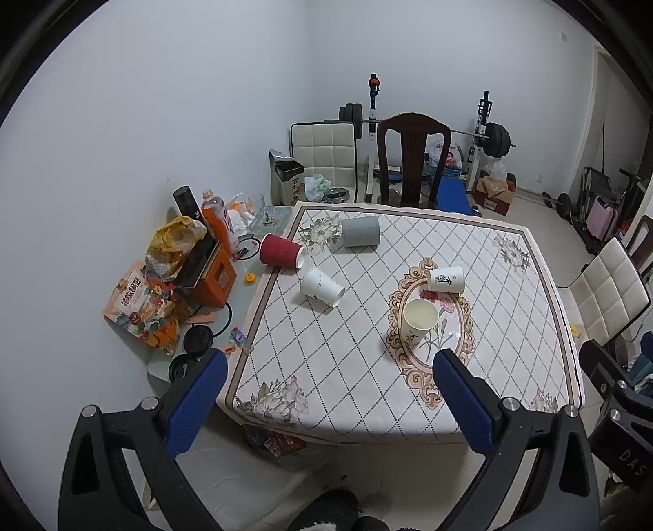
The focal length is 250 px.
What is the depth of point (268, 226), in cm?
80.5
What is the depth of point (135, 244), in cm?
49.1
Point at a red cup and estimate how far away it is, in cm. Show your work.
Location: (277, 251)
Edges: (278, 266), (286, 239)
Span in the image = √((286 - 278)² + (266 - 239)²) = 28 px
Actual span ≈ 7.5 cm
Distance from the camera = focal length × actual span / span in the image = 250 × 7.5 / 28 = 67.0 cm
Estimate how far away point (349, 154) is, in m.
1.402
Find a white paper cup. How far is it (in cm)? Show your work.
Location: (316, 284)
Edges: (304, 276), (338, 302)
Span in the image = √((338 - 304)² + (302 - 276)²) = 43 px
Actual span ≈ 9.9 cm
Distance from the camera = focal length × actual span / span in the image = 250 × 9.9 / 43 = 57.6 cm
